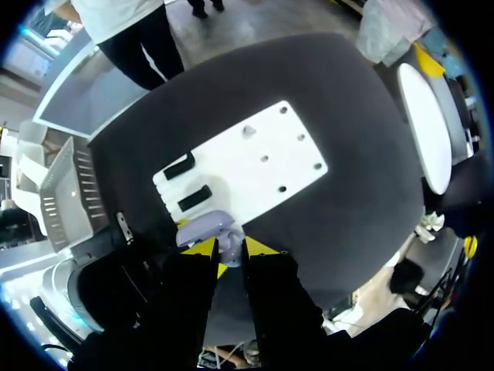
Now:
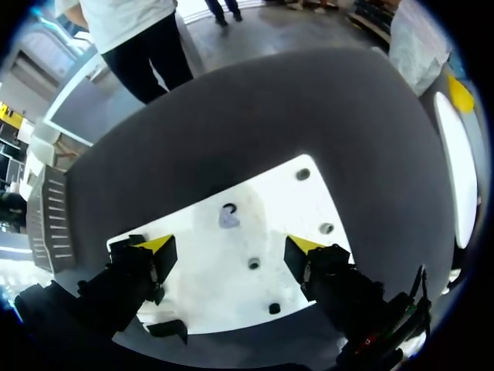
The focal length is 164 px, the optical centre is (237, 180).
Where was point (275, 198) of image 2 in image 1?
[270, 122]
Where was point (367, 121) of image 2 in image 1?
[322, 82]
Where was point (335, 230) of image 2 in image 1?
[306, 138]
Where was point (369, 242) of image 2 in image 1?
[331, 148]
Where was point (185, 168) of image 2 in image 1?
[215, 112]
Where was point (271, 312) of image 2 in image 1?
[280, 191]
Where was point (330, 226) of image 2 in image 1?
[302, 135]
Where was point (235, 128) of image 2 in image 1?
[242, 89]
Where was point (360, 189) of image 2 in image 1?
[319, 118]
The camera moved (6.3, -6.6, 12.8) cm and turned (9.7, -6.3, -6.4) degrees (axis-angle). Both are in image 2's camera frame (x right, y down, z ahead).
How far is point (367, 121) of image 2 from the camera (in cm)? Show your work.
Same point in image 1: (322, 82)
Lens distortion: too large to triangulate
Depth by eye ≈ 16.2 cm
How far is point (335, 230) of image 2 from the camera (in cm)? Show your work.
Same point in image 1: (306, 138)
Lens distortion: too large to triangulate
Depth by eye ≈ 14.1 cm
